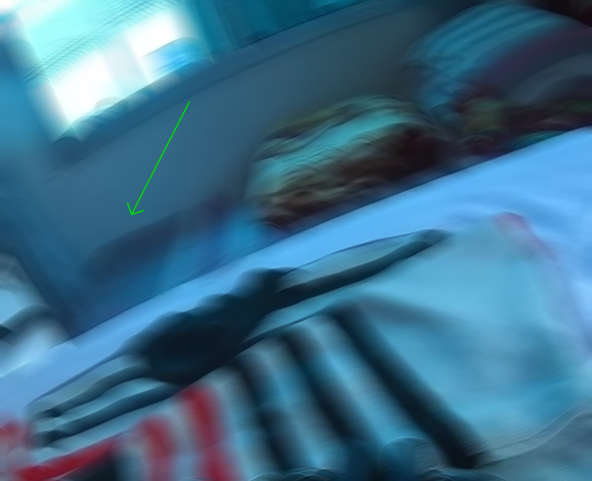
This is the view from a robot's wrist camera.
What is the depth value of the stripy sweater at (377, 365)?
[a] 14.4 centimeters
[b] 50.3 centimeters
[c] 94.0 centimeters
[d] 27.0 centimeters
[d] 27.0 centimeters
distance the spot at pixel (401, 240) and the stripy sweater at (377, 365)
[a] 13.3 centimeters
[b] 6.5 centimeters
[a] 13.3 centimeters
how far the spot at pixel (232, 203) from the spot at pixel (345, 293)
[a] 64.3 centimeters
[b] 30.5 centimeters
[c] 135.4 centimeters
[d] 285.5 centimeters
[c] 135.4 centimeters
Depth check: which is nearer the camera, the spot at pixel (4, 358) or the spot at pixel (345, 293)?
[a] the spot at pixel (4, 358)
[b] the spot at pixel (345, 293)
[b] the spot at pixel (345, 293)
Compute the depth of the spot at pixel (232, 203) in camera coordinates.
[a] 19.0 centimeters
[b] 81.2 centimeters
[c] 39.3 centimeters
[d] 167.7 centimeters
[d] 167.7 centimeters
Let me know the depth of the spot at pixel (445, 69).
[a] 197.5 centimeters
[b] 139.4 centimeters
[b] 139.4 centimeters
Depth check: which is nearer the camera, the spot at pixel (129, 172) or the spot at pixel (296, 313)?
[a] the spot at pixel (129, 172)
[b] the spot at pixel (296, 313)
[b] the spot at pixel (296, 313)
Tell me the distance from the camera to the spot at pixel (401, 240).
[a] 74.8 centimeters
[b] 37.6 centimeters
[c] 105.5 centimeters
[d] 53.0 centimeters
[b] 37.6 centimeters
